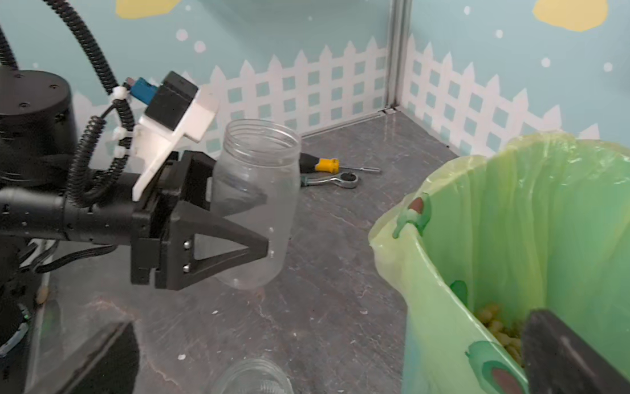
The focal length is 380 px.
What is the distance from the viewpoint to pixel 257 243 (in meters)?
0.323

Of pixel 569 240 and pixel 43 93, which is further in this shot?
pixel 569 240

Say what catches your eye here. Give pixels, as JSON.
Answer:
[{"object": "clear jar", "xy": [256, 183]}, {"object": "peanuts", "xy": [500, 330]}]

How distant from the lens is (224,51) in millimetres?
717

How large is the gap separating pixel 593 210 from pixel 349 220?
1.180 feet

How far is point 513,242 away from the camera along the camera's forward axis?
33.9cm

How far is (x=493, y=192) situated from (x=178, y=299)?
0.415 meters

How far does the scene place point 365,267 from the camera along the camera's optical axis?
0.566 meters

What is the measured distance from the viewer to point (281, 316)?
51.3 centimetres

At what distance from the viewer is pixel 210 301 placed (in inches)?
20.93

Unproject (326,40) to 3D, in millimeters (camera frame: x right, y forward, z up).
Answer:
(25, 794, 320)

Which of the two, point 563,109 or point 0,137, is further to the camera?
point 563,109

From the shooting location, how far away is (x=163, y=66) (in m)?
0.686

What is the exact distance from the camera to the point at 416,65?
0.847 meters

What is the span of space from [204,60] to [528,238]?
2.008 ft

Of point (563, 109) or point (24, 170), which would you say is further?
point (563, 109)

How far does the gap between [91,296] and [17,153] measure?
0.328 m

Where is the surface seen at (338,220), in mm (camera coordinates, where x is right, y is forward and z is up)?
(39, 632, -31)
